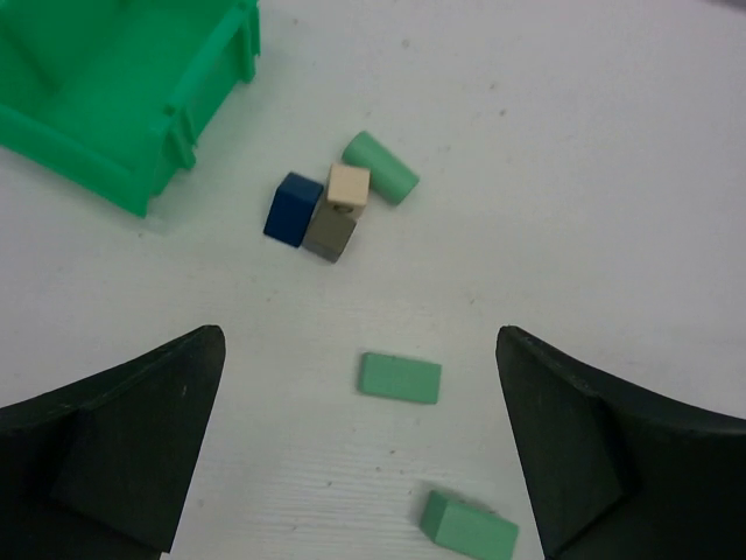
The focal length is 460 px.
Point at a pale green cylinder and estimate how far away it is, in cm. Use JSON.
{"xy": [382, 167], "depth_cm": 34.5}
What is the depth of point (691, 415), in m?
0.074
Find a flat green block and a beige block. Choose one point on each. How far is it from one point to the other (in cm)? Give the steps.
Flat green block: pixel (400, 377), depth ≈ 33.1 cm
Beige block: pixel (349, 187), depth ≈ 33.3 cm
Difference in the image plane ≈ 14.4 cm
Depth difference = 33.3 - 33.1 = 0.2 cm
Distance = √(difference in the image plane² + depth difference²) = √(14.4² + 0.2²) = 14.4 cm
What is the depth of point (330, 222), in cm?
32.5
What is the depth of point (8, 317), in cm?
28.9
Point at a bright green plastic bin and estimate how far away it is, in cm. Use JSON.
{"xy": [106, 106], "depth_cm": 32.9}
